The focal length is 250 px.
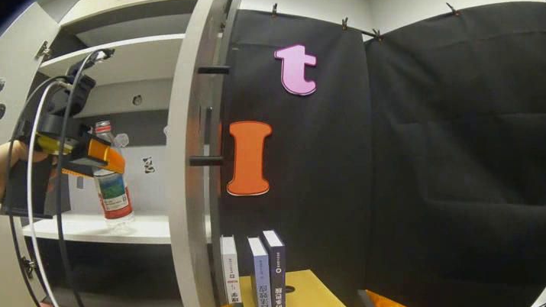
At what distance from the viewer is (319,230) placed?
38.59 inches

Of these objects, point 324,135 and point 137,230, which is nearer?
point 137,230

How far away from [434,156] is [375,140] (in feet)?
1.01

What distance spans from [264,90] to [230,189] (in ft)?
1.59

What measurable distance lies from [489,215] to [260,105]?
1.03 meters

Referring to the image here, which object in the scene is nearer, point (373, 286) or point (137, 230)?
point (137, 230)

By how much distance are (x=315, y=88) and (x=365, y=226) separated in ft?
2.49

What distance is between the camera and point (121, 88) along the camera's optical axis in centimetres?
68.4

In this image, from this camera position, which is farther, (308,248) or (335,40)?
(335,40)

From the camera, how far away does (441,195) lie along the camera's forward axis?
30.93 inches

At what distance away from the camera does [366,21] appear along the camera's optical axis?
1.27 meters

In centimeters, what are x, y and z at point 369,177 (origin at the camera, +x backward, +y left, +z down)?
(-105.8, -44.7, 11.5)

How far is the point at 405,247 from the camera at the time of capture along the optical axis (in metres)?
0.86

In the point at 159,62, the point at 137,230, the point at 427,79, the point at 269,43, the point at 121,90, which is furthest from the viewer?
the point at 269,43

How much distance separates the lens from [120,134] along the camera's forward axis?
0.67 metres

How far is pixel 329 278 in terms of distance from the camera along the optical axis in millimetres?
954

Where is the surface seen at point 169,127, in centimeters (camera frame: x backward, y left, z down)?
(-18.2, 8.2, -2.7)

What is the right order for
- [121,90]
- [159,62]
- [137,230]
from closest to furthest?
[137,230] < [159,62] < [121,90]

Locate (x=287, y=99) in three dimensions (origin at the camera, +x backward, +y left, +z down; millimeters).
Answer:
(-1034, -59, -266)

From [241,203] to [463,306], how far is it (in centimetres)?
105.8

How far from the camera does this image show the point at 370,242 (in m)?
1.01

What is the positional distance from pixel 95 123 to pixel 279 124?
0.71 metres

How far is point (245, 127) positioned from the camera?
0.95 metres
